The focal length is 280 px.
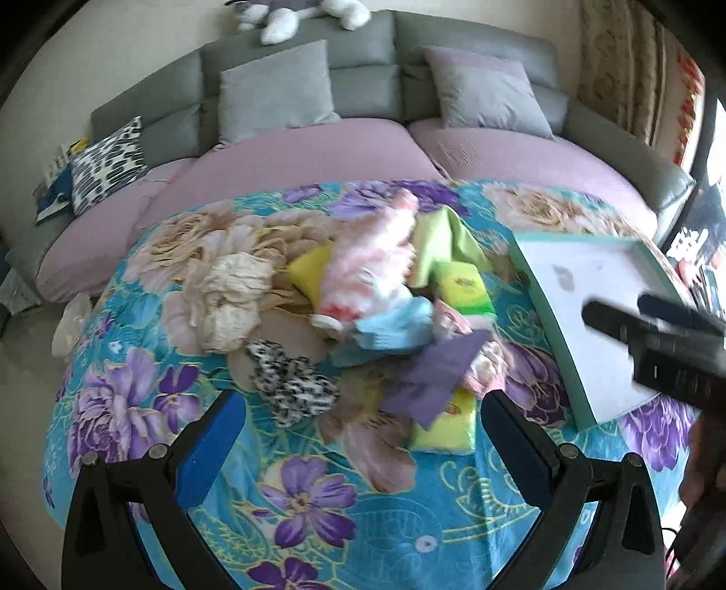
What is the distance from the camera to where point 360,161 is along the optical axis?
50.7cm

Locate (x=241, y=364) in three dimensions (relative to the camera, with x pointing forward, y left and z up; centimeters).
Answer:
(24.4, 11.4, -4.9)

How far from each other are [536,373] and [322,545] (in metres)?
0.231

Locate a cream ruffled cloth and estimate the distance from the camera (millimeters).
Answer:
(232, 299), 254 millimeters

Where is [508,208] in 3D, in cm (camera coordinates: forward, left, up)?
(37.4, -23.1, 16.4)

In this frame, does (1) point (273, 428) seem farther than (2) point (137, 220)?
No

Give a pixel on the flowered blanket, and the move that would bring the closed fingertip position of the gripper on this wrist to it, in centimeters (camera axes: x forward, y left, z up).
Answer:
[344, 503], offset (3.6, 1.2, -10.2)

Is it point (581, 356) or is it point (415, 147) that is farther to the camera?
point (415, 147)

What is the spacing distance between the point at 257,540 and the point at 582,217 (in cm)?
62.4

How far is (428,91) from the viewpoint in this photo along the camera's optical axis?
75.0 centimetres

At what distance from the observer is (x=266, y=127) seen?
26.80 inches

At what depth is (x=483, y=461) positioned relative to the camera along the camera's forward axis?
0.584ft

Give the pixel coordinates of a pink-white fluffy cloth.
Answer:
(371,263)

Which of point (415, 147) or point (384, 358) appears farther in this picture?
point (415, 147)

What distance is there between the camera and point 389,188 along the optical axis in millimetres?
419

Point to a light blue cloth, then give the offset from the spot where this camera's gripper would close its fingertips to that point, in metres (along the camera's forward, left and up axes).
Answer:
[391,326], offset (0.060, -0.020, 0.025)

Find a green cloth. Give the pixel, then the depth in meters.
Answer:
[445, 241], 0.275 meters

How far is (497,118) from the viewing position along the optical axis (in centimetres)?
63.4

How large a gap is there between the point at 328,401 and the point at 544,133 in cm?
101.6

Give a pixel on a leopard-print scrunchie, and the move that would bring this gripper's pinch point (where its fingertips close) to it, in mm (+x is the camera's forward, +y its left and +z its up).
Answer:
(290, 381), offset (56, 50, -13)

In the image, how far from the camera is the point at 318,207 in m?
0.395

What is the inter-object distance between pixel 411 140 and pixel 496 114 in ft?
1.025

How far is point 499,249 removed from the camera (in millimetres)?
316
